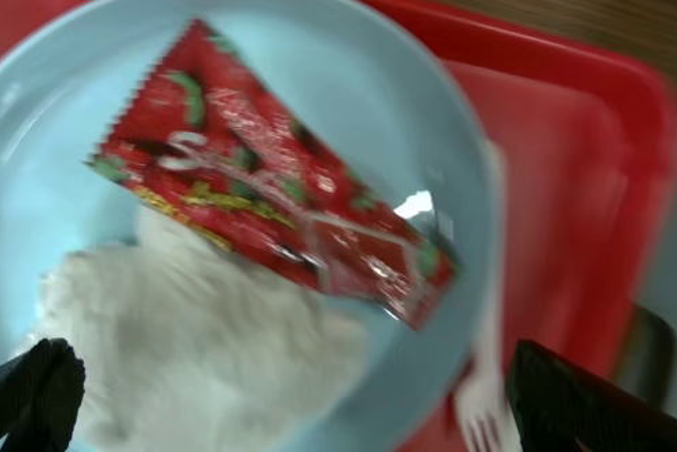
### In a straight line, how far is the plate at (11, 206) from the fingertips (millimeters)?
93 millimeters

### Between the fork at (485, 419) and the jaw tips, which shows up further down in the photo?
The fork at (485, 419)

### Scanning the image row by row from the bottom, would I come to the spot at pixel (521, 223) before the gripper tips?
No

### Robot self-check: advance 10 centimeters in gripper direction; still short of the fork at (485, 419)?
No

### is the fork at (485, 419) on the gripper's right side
Yes

